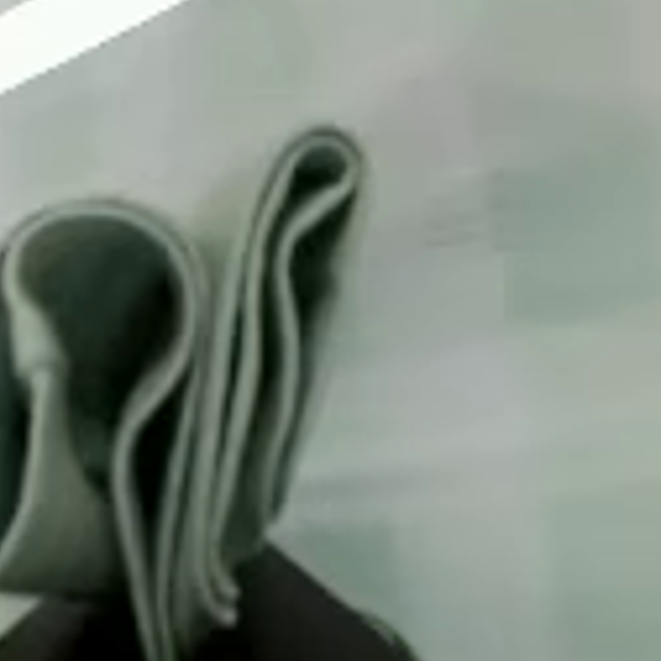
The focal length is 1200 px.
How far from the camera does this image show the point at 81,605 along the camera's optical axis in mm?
147

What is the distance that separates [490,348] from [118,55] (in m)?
0.150

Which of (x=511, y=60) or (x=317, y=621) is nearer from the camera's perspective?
(x=317, y=621)

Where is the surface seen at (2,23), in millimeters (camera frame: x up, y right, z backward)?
(101, -107, -383)

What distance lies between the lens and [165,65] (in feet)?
1.128

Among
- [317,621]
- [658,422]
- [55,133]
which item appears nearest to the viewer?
[317,621]

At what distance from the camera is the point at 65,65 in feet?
1.204

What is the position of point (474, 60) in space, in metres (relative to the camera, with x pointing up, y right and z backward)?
(0.063, 0.033, -0.287)

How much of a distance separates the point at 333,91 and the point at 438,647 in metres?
0.139

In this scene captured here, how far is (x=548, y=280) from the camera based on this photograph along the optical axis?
0.910 feet

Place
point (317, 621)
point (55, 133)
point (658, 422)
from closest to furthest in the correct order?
point (317, 621)
point (658, 422)
point (55, 133)

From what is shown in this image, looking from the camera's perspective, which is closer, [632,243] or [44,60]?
[632,243]

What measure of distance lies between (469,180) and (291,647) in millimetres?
165

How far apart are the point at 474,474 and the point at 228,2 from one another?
144 mm

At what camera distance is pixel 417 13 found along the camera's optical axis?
29.6cm

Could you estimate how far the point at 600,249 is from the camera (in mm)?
271

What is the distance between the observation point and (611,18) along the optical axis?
270 mm

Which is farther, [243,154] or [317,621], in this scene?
[243,154]

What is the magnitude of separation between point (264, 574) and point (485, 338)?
130mm

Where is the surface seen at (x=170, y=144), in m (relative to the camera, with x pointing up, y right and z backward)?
(0.053, -0.046, -0.341)

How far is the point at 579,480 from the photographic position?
0.898 feet

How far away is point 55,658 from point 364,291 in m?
0.179

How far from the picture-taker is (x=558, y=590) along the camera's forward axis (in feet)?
0.906
